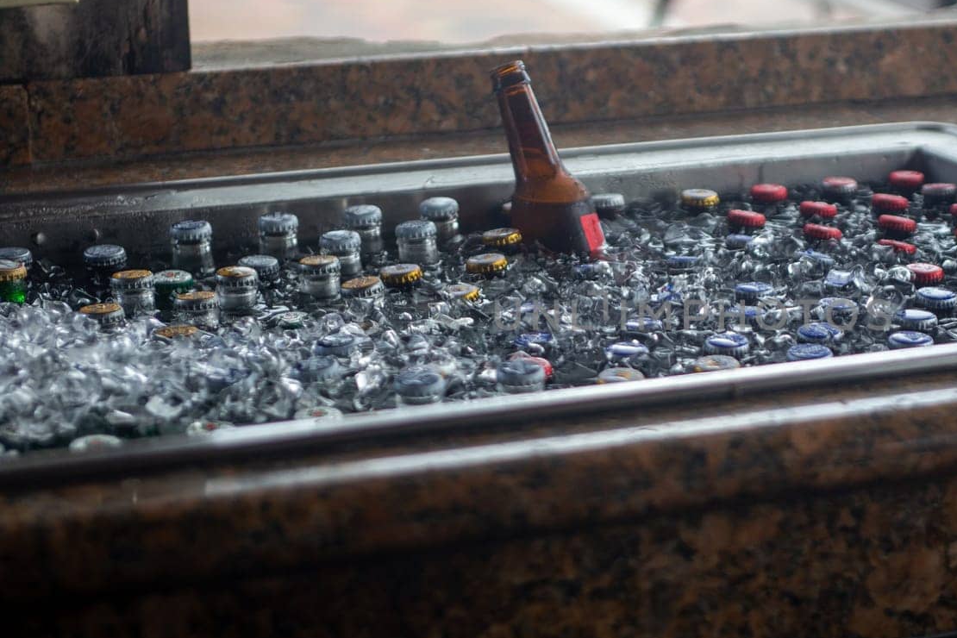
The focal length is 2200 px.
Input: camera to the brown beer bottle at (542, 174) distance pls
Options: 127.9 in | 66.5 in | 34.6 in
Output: 66.5 in
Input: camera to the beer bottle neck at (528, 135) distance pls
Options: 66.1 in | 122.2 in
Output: 66.1 in
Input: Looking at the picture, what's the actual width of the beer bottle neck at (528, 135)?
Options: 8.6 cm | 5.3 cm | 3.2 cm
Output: 3.2 cm
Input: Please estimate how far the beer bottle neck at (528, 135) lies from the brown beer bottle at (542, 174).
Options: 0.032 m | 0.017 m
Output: 0.032 m
